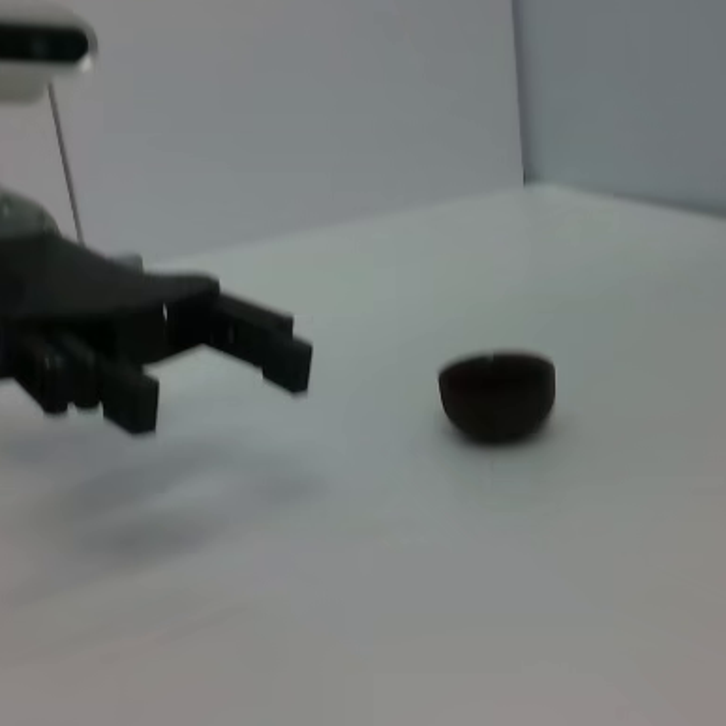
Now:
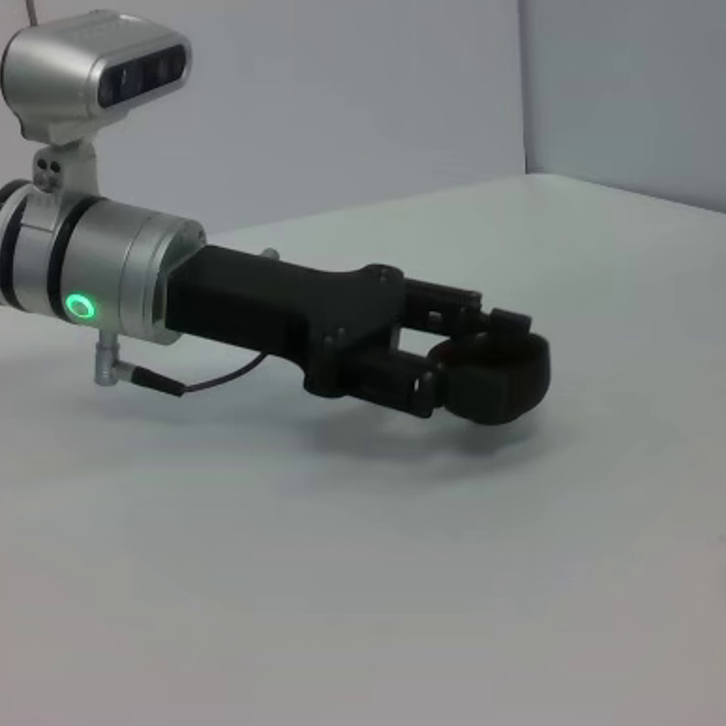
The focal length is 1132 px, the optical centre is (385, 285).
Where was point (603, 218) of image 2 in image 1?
[602, 225]
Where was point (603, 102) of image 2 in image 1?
[599, 112]
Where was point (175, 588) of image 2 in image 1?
[208, 579]
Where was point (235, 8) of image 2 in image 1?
[238, 27]
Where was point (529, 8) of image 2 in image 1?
[525, 22]
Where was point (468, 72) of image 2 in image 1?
[466, 85]
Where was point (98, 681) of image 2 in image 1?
[140, 666]
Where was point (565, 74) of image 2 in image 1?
[561, 85]
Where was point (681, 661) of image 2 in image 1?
[701, 632]
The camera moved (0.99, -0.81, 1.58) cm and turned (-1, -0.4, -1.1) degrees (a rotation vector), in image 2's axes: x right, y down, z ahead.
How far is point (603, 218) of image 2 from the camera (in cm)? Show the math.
In image 1: (602, 225)
Lens distortion: small
Without the rotation = (602, 225) rotated by (1, 0.4, 1.1) degrees = (612, 209)
Parallax in x = 612 - 603 = 9 px, too small to triangulate
Estimated depth ~ 83.7 cm
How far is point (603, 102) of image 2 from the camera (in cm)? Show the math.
In image 1: (599, 112)
Lens distortion: small
Without the rotation = (599, 112) rotated by (1, 0.4, 1.1) degrees = (611, 96)
Parallax in x = 611 - 603 = 8 px, too small to triangulate
Estimated depth ~ 90.5 cm
